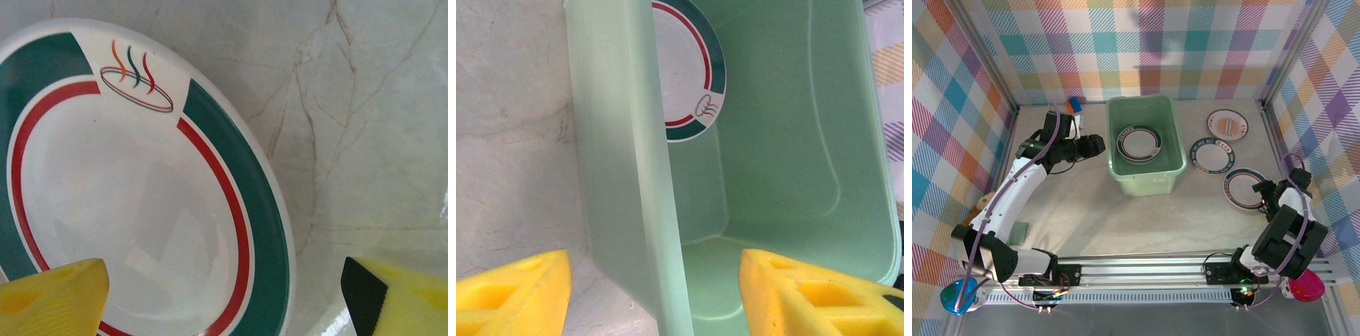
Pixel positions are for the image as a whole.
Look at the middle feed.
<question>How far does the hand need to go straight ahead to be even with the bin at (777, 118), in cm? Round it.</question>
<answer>27 cm from the fingertips.</answer>
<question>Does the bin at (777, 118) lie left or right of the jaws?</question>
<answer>The bin at (777, 118)? right.</answer>
